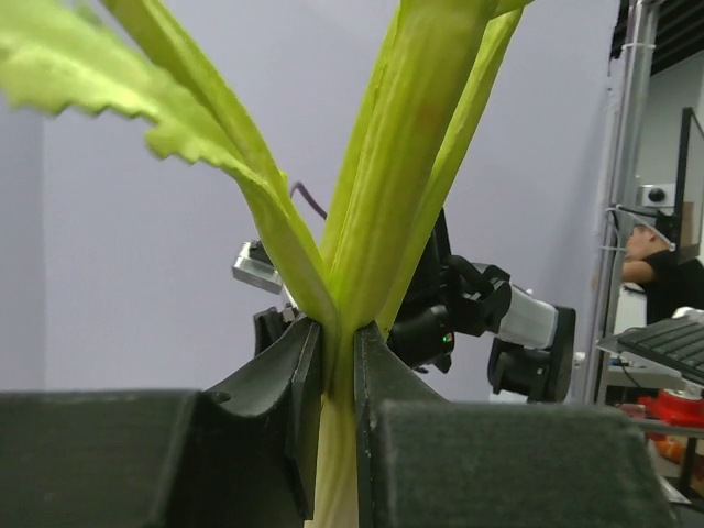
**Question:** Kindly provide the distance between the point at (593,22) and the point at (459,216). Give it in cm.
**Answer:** Approx. 39.5 centimetres.

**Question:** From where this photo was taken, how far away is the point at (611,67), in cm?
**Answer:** Approx. 74.2 centimetres.

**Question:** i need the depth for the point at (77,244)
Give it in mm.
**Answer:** Approx. 819 millimetres.

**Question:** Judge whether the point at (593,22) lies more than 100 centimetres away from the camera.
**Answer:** No.

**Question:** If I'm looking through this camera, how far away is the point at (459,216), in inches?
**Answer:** Approx. 30.2 inches.

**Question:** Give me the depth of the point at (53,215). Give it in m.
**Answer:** Approx. 0.811 metres.

